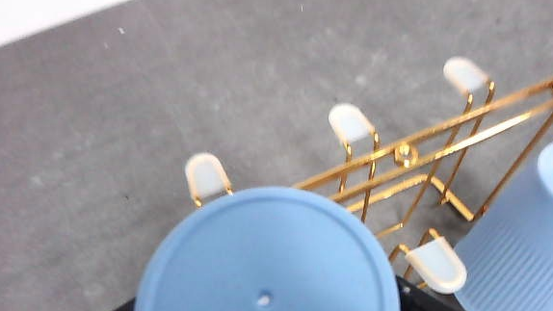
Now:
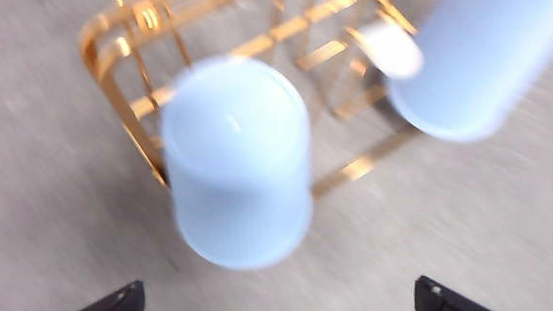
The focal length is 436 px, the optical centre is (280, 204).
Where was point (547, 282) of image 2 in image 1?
out of view
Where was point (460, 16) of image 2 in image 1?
[524, 231]
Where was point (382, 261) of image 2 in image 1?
out of view
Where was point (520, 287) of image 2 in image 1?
out of view
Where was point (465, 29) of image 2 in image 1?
[531, 243]
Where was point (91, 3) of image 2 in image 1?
[169, 197]
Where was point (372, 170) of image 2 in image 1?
out of view
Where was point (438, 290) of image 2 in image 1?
on the gripper
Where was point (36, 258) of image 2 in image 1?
out of view
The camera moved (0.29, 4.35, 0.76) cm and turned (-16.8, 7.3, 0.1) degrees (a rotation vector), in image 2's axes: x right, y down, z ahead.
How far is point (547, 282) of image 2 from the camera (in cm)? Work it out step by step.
In image 1: out of view, so can't triangulate
Estimated depth ≈ 31.7 cm
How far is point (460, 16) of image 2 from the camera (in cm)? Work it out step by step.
In image 1: (524, 231)
Lens distortion: small
Corrected for the turn = (524, 231) rotated by (16.8, -7.3, -0.1) degrees = (460, 103)
Parallax in y = 103 − 16 = 87 px
Pixels from centre = 103 − 204 = -101 px
Depth = (focal length × move down − pixels from centre × move ahead) ÷ parallax = (436 × 4.35 − (-101) × 0.76) ÷ 87 = (1896.6 − (-76.76)) ÷ 87 = 1973.36 ÷ 87 = 22.7 cm
